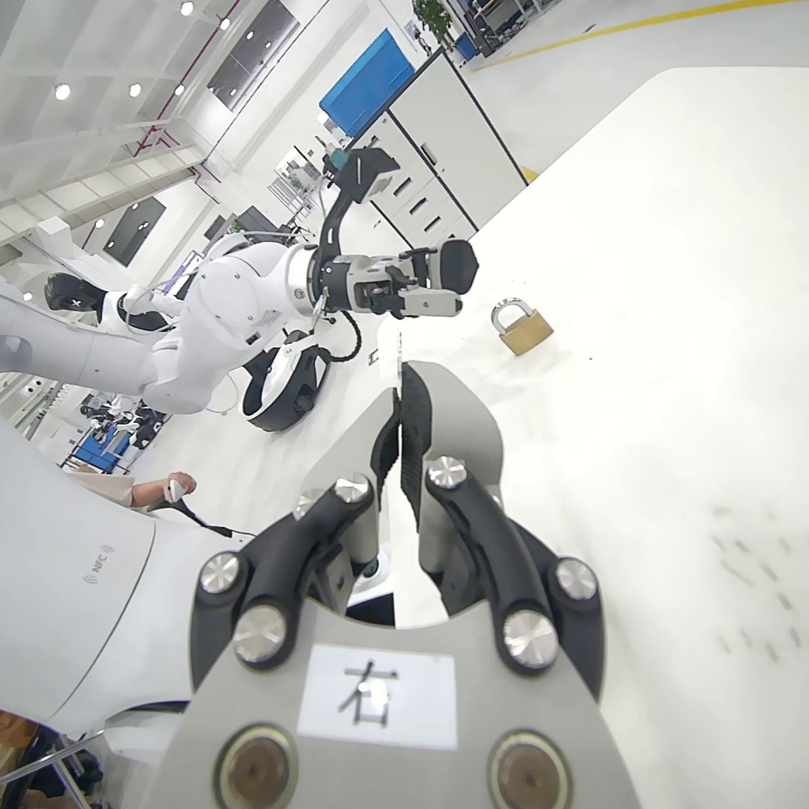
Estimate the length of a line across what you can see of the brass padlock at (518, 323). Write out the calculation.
Real size ≈ 4.1 cm
Edge pixels: (502, 339), (534, 310)
Apparent size = √((534 − 502)² + (339 − 310)²) = 43 px
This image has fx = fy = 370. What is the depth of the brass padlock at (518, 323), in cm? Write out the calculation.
Depth = focal length × real size ÷ apparent size = 370 × 4.1 ÷ 43 = 35.3 cm
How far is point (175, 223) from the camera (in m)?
5.411
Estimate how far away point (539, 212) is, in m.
0.507
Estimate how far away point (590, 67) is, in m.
2.505
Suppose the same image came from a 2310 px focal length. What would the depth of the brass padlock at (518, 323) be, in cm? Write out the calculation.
Depth = focal length × real size ÷ apparent size = 2310 × 4.1 ÷ 43 = 220.3 cm
